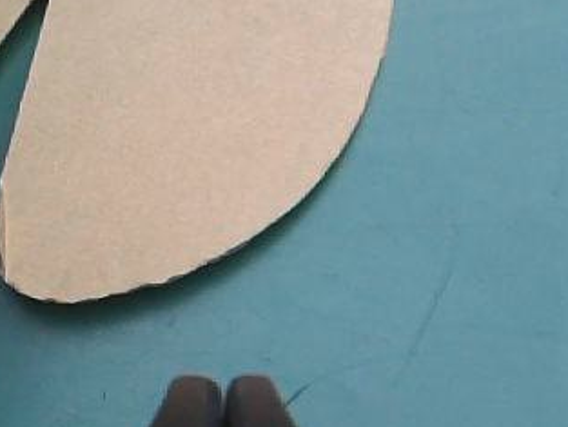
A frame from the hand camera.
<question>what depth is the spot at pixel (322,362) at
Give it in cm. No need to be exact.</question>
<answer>23</answer>
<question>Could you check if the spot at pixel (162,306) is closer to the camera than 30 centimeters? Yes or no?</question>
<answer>Yes</answer>
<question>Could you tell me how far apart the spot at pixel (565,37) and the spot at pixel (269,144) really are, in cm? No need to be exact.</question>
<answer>9</answer>
